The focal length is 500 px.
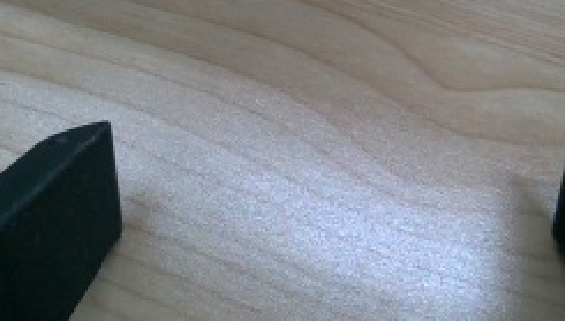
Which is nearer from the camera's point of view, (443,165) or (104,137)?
(104,137)

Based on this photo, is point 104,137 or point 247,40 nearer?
point 104,137

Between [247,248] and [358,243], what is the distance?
27 millimetres

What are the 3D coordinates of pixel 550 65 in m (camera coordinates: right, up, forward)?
(0.080, 0.028, 0.146)

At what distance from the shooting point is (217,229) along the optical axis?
0.412ft

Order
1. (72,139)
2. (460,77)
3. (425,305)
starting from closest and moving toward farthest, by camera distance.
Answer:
(72,139), (425,305), (460,77)

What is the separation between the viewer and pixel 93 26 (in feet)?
0.50

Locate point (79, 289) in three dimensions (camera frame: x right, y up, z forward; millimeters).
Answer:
(-33, -21, 84)

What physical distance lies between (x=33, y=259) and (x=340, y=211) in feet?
0.24

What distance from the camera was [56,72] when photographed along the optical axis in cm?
14.6

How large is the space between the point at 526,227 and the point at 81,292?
0.10 metres

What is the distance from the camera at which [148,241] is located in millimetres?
117

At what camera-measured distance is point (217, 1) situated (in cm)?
15.7

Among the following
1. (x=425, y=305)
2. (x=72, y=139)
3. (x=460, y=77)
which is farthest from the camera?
(x=460, y=77)

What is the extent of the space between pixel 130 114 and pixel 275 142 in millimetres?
42

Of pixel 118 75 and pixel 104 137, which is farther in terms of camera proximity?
pixel 118 75

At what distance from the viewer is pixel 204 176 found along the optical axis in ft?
0.43

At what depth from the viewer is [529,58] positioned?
147 mm

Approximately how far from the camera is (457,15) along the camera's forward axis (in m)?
0.15

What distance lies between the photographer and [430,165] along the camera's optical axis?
5.21 inches

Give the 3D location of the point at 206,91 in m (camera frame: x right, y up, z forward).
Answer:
(-0.022, 0.020, 0.142)

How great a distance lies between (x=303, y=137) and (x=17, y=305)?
8.3 centimetres
